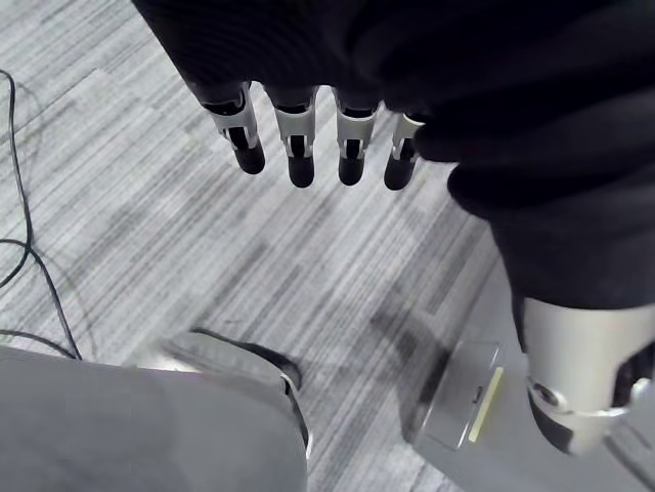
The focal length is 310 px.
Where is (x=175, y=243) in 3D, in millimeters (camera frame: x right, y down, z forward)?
(-255, -15, 491)

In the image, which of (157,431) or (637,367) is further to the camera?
(157,431)

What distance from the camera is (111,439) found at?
99mm

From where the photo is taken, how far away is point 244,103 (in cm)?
12.3

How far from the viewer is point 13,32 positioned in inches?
21.33

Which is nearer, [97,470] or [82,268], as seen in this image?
[97,470]

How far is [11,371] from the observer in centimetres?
8.8

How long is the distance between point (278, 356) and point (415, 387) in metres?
0.223

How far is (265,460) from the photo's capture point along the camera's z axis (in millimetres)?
154

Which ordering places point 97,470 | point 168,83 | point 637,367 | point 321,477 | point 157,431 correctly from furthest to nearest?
point 168,83 > point 321,477 > point 157,431 > point 97,470 > point 637,367

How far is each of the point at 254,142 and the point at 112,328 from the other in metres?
0.436

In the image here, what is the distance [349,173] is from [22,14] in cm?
80.0

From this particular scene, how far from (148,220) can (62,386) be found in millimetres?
460

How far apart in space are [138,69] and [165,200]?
0.266 metres

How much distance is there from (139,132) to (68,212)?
0.565 ft

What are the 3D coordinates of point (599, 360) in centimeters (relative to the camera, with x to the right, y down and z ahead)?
(5.2, 2.1, 6.0)

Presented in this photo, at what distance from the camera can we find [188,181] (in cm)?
52.1

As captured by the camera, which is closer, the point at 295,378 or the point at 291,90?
the point at 291,90

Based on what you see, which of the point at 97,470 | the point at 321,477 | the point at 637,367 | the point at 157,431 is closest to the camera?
the point at 637,367

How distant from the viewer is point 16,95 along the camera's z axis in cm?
51.1

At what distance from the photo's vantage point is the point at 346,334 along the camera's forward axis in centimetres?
49.6

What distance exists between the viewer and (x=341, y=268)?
523mm

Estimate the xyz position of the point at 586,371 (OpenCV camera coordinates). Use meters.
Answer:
(0.052, 0.025, 0.063)
